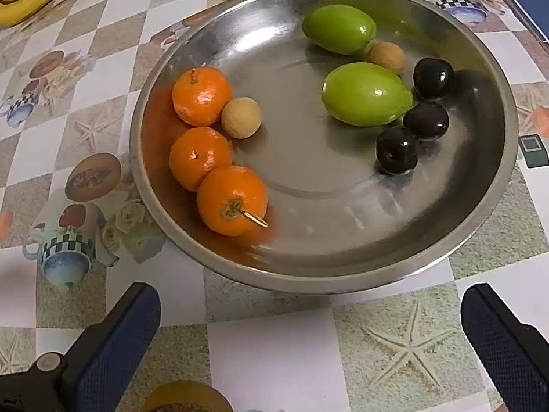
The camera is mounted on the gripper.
- If each had a box made to fit it snugly and you swapped their boxes, which would not fit in its new box, the silver bowl located at (x=350, y=226) or the green fruit located at (x=363, y=95)?
= the silver bowl
- If the green fruit located at (x=363, y=95) and the small tan fruit located at (x=240, y=118) traded places, would the green fruit located at (x=363, y=95) then be on the right or left of the small tan fruit located at (x=240, y=118) in the photo?
= left
- If a zoomed-in crop is centered on the green fruit located at (x=363, y=95) and I want it on the small tan fruit located at (x=240, y=118) instead, which way do I slide the crop, left or right?
= left
- The green fruit located at (x=363, y=95) is bigger than the silver bowl located at (x=350, y=226) in real life: false or true?
= false
